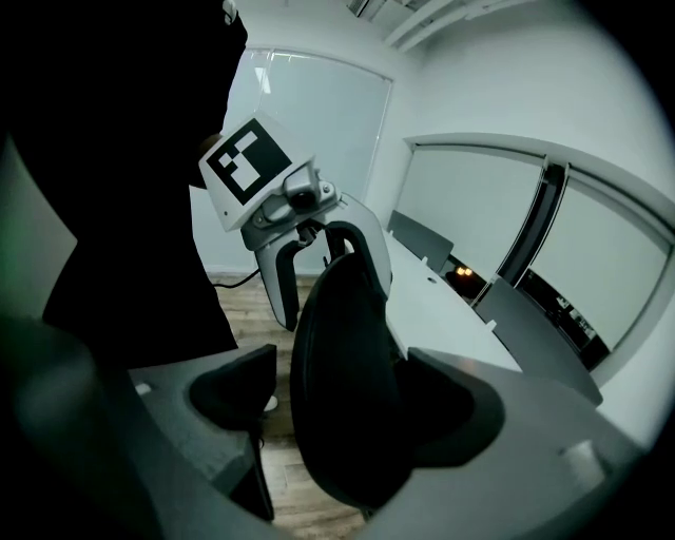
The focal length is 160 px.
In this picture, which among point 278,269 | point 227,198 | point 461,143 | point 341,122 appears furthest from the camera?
point 341,122

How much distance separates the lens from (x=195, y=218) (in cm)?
133.6

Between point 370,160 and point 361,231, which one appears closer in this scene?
point 361,231

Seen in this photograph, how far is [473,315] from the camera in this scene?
712 millimetres

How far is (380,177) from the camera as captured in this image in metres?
1.540

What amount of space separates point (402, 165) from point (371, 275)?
1.867 meters

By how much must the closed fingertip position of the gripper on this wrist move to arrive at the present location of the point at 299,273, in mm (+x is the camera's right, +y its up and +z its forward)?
(-493, -21, 1880)

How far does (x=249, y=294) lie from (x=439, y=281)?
5.691ft

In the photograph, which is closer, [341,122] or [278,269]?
[278,269]

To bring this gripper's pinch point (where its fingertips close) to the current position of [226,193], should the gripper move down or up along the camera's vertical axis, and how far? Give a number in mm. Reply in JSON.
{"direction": "up", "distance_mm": 110}

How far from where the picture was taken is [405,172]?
5.016 ft

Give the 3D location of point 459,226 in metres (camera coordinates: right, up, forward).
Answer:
(0.903, 0.311, 0.999)

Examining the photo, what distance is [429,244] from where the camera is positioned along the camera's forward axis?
1105 mm

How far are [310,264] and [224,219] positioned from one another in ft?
6.120

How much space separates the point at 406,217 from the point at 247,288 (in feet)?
5.856

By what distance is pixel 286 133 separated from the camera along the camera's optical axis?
96 millimetres

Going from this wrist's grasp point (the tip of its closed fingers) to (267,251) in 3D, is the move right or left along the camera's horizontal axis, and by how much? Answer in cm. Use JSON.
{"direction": "left", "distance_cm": 5.6}

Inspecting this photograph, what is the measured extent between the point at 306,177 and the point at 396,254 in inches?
46.35

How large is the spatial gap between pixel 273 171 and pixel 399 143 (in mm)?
1871

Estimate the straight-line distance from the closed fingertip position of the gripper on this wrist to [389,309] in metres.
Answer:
0.617

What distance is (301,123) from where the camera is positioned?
111.5cm

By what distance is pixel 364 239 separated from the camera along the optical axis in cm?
13.7

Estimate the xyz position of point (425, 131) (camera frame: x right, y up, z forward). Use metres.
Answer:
(0.779, 1.221, 1.050)

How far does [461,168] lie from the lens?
3.014 ft

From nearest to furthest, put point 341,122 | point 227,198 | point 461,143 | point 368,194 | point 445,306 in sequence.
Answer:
point 227,198 → point 445,306 → point 461,143 → point 341,122 → point 368,194

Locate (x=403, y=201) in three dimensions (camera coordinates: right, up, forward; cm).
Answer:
(71.7, 72.7, 160.7)

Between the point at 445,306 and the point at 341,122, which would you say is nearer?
the point at 445,306
